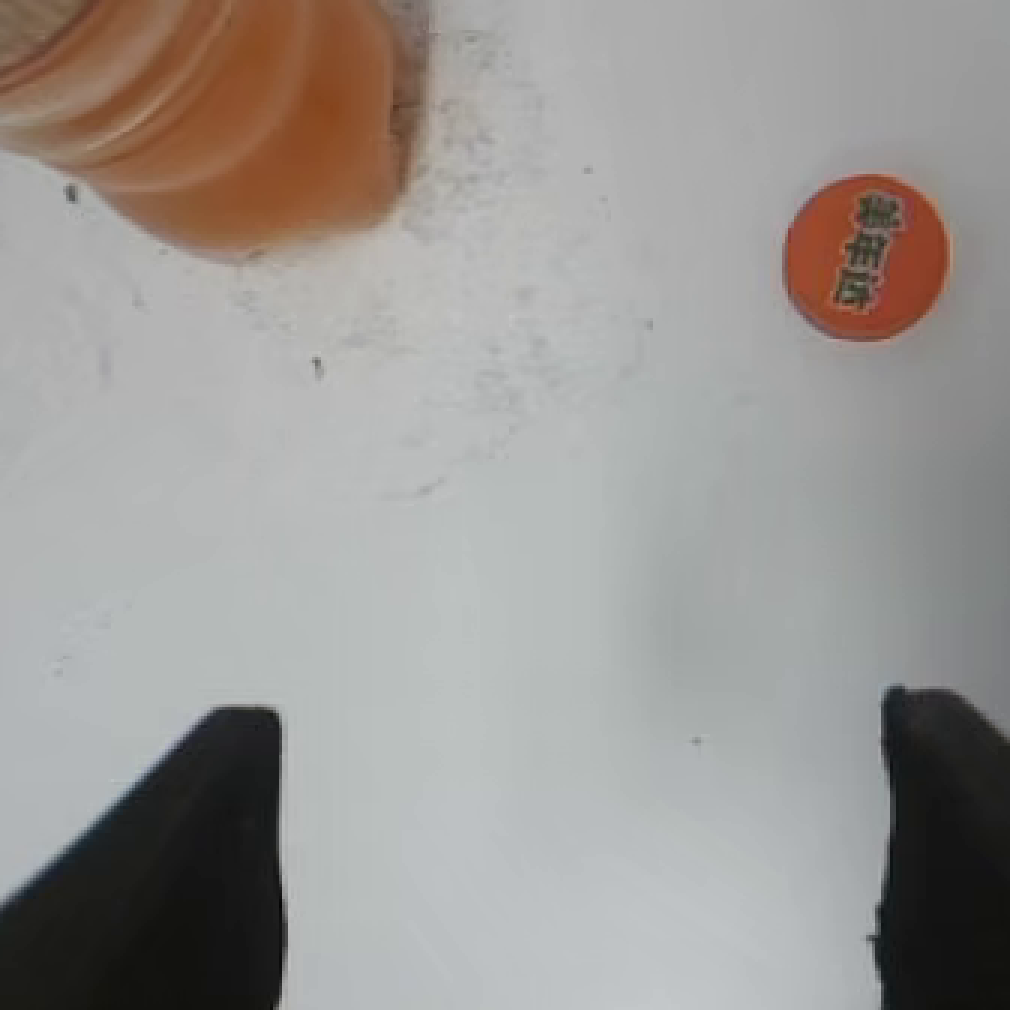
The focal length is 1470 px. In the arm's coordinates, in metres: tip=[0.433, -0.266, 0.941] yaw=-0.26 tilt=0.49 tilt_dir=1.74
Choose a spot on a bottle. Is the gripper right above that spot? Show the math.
Bottle: at (106, 7)
Spot straight below the gripper: (748, 654)
Error right in the picture ~ -0.070 m
Error up in the picture ~ 0.090 m
Picture right, in the arm's axes = (cos(yaw), sin(yaw)) = (cos(-0.26), sin(-0.26)) = (0.966, -0.257)
Picture up, in the arm's axes = (-sin(yaw), cos(yaw)) = (0.257, 0.966)
Move = error right * picture right + error up * picture up = -0.070 * (0.966, -0.257) + 0.090 * (0.257, 0.966) = (-0.044, 0.105) m
Target = tip + move = (0.433, -0.266) + (-0.044, 0.105) = (0.389, -0.161) m
Distance to move = sqrt((-0.044)**2 + 0.105**2) = 0.114 m
Lined up (within 0.02 m)? 0.114 >= 0.02, so no
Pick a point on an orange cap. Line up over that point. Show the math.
Orange cap: at (867, 250)
Spot straight below the gripper: (748, 654)
Error right in the picture ~ 0.022 m
Error up in the picture ~ 0.072 m
Picture right, in the arm's axes = (cos(yaw), sin(yaw)) = (cos(-0.26), sin(-0.26)) = (0.966, -0.257)
Picture up, in the arm's axes = (-sin(yaw), cos(yaw)) = (0.257, 0.966)
Move = error right * picture right + error up * picture up = 0.022 * (0.966, -0.257) + 0.072 * (0.257, 0.966) = (0.040, 0.064) m
Target = tip + move = (0.433, -0.266) + (0.040, 0.064) = (0.473, -0.202) m
Distance to move = sqrt(0.040**2 + 0.064**2) = 0.075 m
Lined up already (within 0.02 m)? 0.075 >= 0.02, so no
